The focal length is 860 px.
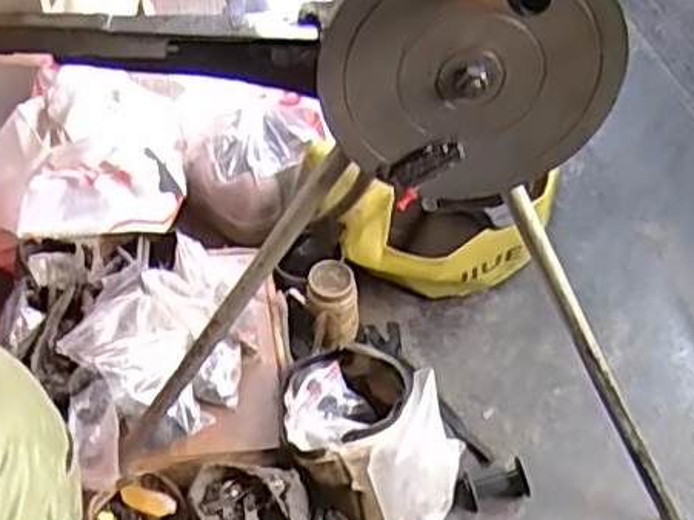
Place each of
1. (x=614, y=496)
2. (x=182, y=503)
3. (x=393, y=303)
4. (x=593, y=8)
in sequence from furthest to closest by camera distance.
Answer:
(x=393, y=303) → (x=614, y=496) → (x=182, y=503) → (x=593, y=8)

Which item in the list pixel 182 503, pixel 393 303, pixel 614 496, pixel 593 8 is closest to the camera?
pixel 593 8

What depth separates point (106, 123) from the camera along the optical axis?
2.783 feet

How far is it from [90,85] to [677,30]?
0.83 meters

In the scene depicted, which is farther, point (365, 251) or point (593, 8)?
point (365, 251)

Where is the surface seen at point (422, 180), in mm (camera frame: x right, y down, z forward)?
(45, -47, 523)

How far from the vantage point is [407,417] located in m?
0.70

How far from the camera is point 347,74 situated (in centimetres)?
47.7

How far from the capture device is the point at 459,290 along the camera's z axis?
0.89 m

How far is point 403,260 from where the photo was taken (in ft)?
2.59

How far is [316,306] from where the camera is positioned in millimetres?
810

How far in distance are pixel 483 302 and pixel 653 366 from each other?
0.587 feet

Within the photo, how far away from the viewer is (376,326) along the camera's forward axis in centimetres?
88.0

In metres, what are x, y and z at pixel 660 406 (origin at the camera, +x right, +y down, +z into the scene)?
(0.302, 0.142, 0.841)

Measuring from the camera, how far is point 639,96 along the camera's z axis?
1.14 m

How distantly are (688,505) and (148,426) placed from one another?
1.573 ft

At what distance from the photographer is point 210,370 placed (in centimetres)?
72.6

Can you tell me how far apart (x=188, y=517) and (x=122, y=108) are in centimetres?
43.5

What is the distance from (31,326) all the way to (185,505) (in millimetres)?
204

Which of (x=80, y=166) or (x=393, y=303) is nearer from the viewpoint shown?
(x=80, y=166)

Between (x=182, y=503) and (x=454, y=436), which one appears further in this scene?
(x=454, y=436)

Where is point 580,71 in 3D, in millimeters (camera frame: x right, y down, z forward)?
(126, -101, 475)

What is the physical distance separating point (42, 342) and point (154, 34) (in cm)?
33.7
